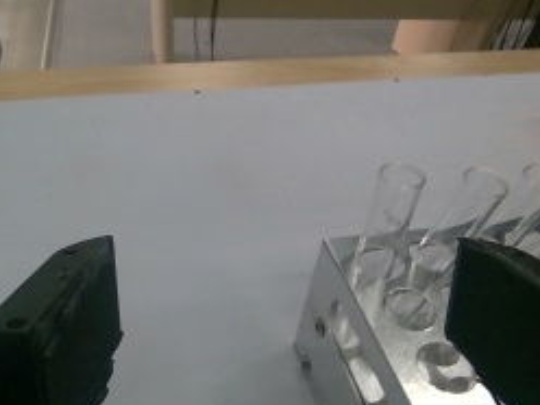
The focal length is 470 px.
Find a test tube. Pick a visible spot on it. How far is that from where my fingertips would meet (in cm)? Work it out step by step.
Where the fingertips would meet: pixel (277, 267), depth ≈ 11.2 cm
Test tube: pixel (399, 177), depth ≈ 15.4 cm
Ahead = object depth - fingertip depth = 15.4 - 11.2 = 4.2 cm
Right of the fingertips ≈ 4.4 cm
Down from the fingertips ≈ -2.9 cm
Distance = sqrt(ahead^2 + right^2 + down^2) = sqrt(4.2^2 + 4.4^2 + (-2.9)^2) = 6.7 cm
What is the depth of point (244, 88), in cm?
47.2
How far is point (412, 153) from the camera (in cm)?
37.2
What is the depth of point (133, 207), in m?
0.302
